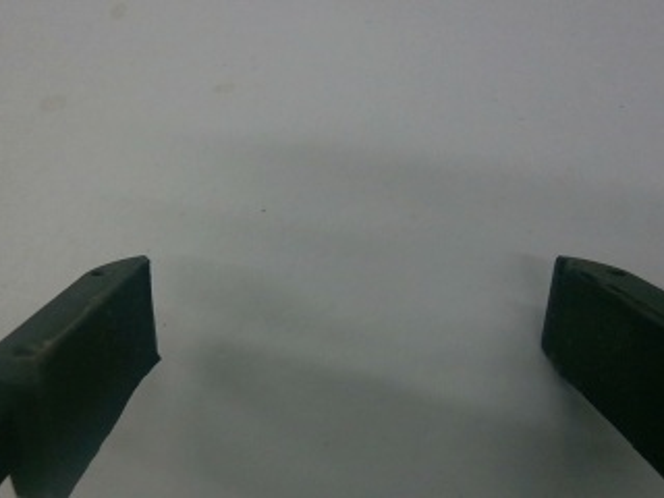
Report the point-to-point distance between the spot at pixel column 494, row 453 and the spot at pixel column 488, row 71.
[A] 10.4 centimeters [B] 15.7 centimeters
[A]

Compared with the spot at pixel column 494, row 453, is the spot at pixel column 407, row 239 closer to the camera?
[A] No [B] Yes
[A]

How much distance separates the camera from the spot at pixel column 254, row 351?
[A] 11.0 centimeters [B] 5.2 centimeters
[A]

